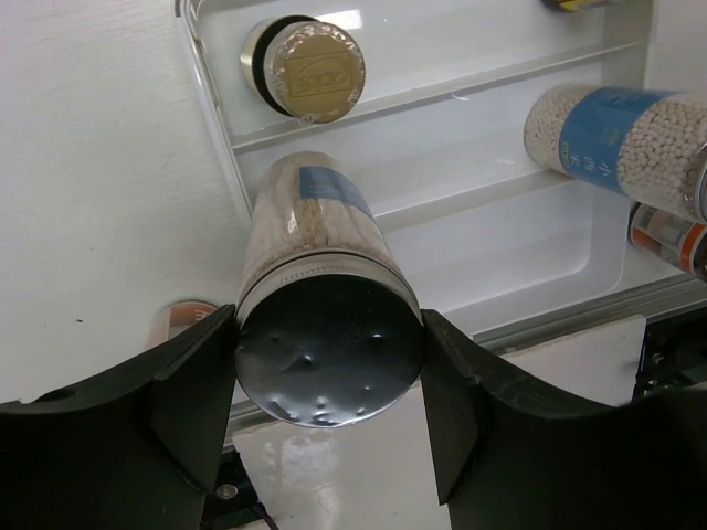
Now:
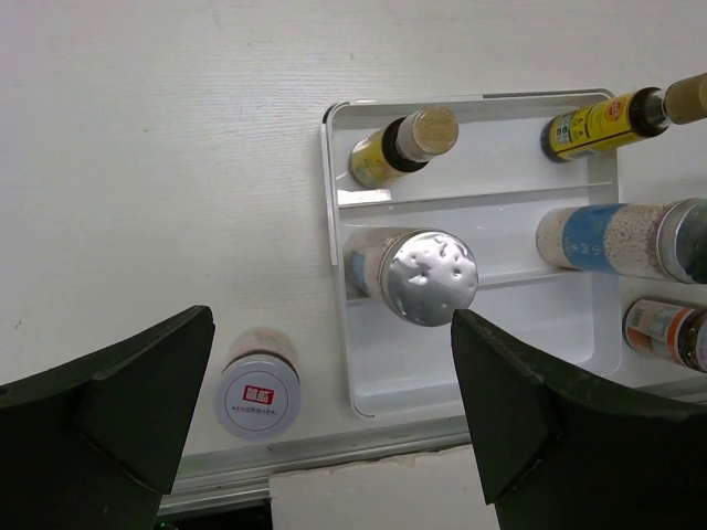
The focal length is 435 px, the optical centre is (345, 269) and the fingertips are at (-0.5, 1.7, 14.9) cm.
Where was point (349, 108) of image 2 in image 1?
out of view
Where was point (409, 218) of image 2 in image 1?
[340, 136]
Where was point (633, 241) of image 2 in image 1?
[662, 170]
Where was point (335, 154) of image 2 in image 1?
[214, 60]
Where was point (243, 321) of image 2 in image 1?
[157, 295]
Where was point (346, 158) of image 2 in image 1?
[236, 58]
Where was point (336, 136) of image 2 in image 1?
[211, 25]
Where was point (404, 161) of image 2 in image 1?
[286, 112]
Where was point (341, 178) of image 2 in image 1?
[236, 89]
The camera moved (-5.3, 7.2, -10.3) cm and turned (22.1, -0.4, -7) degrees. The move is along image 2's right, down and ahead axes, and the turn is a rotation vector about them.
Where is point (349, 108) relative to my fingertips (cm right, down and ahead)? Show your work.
In image 1: out of view, so can't triangulate
Estimated depth ~ 35.2 cm
Right of the camera = (x - centre x) * depth / focal length = (349 - 345) * 35.2 / 435 = 0.3 cm
Down from the camera = (y - centre y) * depth / focal length = (108 - 269) * 35.2 / 435 = -13.0 cm
Offset = (right, down, depth) - fingertips = (0.3, -13.0, 35.2) - (-0.5, 1.7, 14.9) = (0.8, -14.7, 20.3) cm
Between the fingers? no
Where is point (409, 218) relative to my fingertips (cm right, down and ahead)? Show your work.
In image 1: (340, 136)
Lens distortion: small
Corrected for the turn = (340, 136) rotated by (-22.1, 0.4, 7) degrees = (349, 308)
Disparity in y = 308 - 218 = 90 px
Pixels from centre = 308 - 269 = 39 px
Depth = (focal length * move down - pixels from centre * move ahead) / disparity = (435 * 7.2 - 39 * (-10.3)) / 90 = (3132 - (-401.7)) / 90 = 3533.7 / 90 = 39.3 cm
Right of the camera = (x - centre x) * depth / focal length = (409 - 345) * 39.3 / 435 = 5.8 cm
Down from the camera = (y - centre y) * depth / focal length = (218 - 269) * 39.3 / 435 = -4.6 cm
Offset = (right, down, depth) - fingertips = (5.8, -4.6, 39.3) - (-0.5, 1.7, 14.9) = (6.3, -6.3, 24.4) cm
Between the fingers? no
